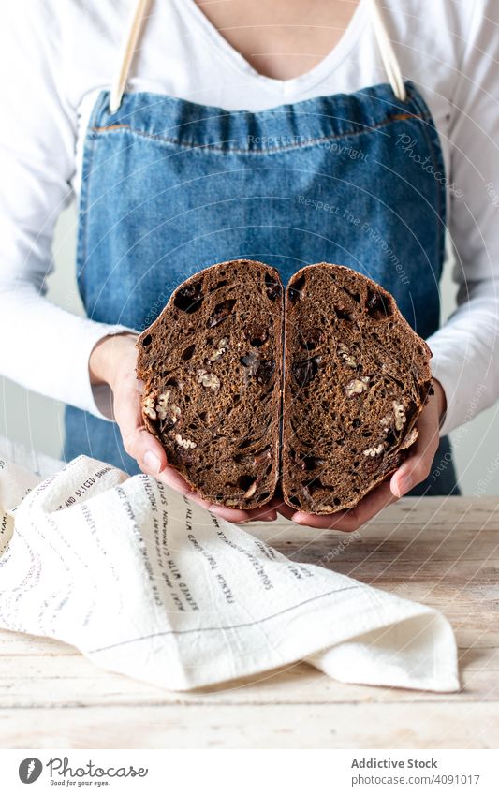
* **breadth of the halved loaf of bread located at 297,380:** 22.0 centimeters.
